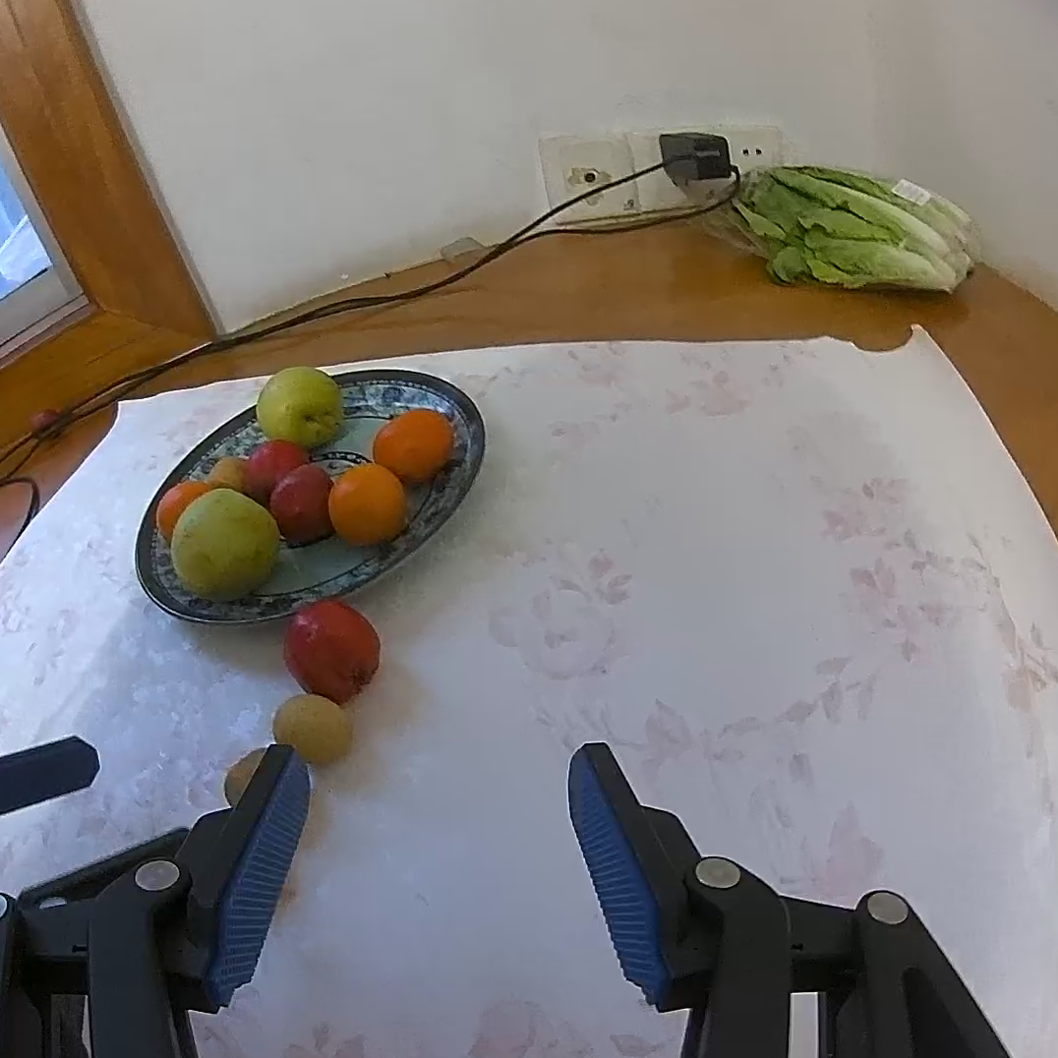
Input: Moving straight from the camera at a steady speed, which of the wall socket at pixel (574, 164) or the red fruit at pixel (333, 648) would be reached later?
1. the red fruit
2. the wall socket
Output: 2.
Input: Which way should a wrist camera swing, right or left, to re-center its view from the red fruit at pixel (333, 648) to the wall socket?
1. right
2. left
Output: 1.
Input: Which of the red fruit at pixel (333, 648) or the wall socket would come nearer the other if slid rightward in the camera's view?
1. the red fruit
2. the wall socket
Output: 1.
Input: If the gripper always grabs whichever remaining object is closest to the camera, would it grab the wall socket later than the red fruit at pixel (333, 648)?
1. yes
2. no
Output: 1.
